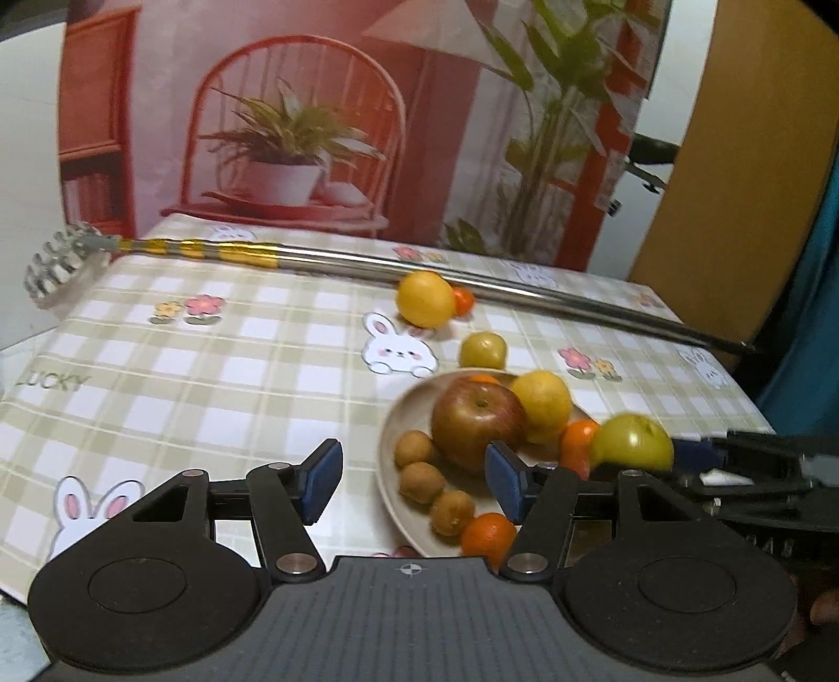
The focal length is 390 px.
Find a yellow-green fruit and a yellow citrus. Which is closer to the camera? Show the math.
Yellow-green fruit: at (483, 350), depth ≈ 34.0 cm
Yellow citrus: at (425, 299), depth ≈ 38.4 cm
Comparison: 34.0 < 38.4
Closer: yellow-green fruit
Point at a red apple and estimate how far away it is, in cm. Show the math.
Pixel: (477, 423)
Edges: (436, 448), (514, 394)
Size in pixels = √((514 − 436)² + (448 − 394)²) = 95 px
Real size ≈ 6.2 cm
Distance from the camera = focal length × real size / size in pixels = 390 × 6.2 / 95 = 25.5 cm
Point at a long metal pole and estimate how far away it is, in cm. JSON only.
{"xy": [472, 284], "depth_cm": 47.2}
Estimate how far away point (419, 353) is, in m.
0.379
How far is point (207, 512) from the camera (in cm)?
7.5
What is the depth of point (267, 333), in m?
0.354
